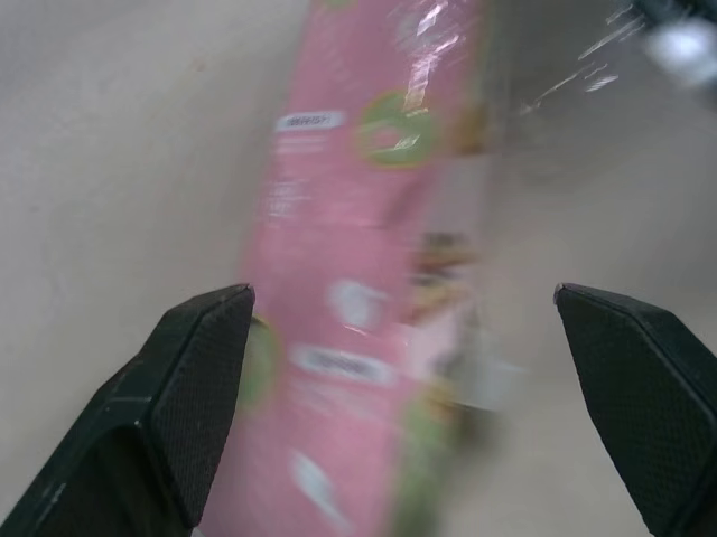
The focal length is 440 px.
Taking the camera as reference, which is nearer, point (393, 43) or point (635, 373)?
point (635, 373)

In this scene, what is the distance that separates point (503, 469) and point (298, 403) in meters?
0.063

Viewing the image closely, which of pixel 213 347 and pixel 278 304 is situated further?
pixel 278 304

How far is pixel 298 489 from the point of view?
0.290 ft

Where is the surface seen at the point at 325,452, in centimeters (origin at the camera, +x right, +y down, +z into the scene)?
(-0.7, 3.7, 9.1)

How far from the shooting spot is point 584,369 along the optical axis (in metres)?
0.090

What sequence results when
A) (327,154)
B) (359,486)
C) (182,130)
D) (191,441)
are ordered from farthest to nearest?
1. (182,130)
2. (327,154)
3. (359,486)
4. (191,441)

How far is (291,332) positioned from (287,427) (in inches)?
0.82

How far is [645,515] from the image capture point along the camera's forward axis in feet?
0.225

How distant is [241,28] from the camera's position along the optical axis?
186 millimetres

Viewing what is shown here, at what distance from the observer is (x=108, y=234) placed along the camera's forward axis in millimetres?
165

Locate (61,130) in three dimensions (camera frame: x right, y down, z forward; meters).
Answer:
(-0.125, -0.059, 0.183)

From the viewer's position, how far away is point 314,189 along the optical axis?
114mm

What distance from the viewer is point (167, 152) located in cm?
17.2

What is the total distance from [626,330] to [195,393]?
0.072m

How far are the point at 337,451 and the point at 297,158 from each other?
0.249ft

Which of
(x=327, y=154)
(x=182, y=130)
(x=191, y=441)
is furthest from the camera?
(x=182, y=130)

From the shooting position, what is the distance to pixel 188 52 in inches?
7.34

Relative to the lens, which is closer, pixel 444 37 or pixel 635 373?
pixel 635 373

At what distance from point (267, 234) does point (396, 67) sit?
0.055m

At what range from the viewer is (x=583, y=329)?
0.090m

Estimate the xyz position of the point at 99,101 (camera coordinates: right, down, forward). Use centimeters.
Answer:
(-11.0, -7.2, 18.5)

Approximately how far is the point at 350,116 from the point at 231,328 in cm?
6.2
